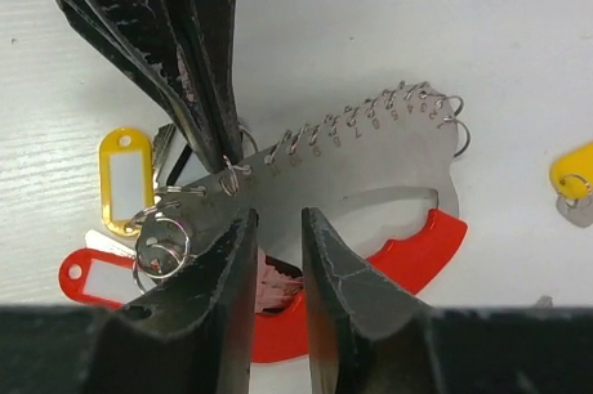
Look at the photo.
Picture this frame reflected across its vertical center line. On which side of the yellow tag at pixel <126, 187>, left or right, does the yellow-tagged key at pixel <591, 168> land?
left

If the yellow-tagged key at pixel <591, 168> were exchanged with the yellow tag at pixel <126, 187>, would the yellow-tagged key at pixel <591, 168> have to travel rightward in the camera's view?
no

